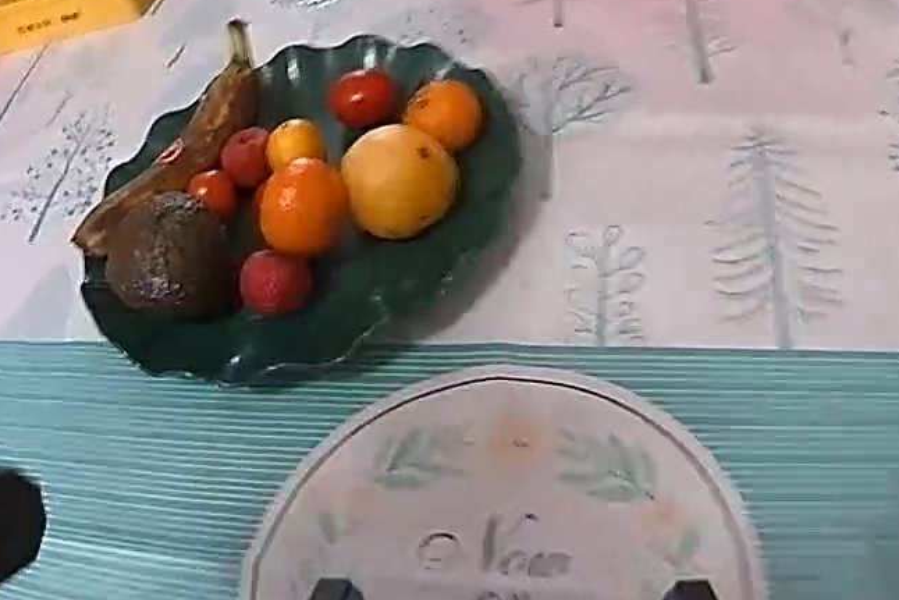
### To crop this photo so the yellow fruit at x=404, y=178 stays in but the avocado is cut off, which side should I trim from, left or right?
a: left b: right
a: left

### If the centre marker had to be moved to sit on the small orange fruit at x=302, y=203, should the marker go left or right?
a: left b: right
a: left

### If I want to set a napkin beside the yellow fruit at x=404, y=178 on the side away from the avocado, which side of the yellow fruit at x=404, y=178 is that in the image, right or left?
a: right b: left
a: right

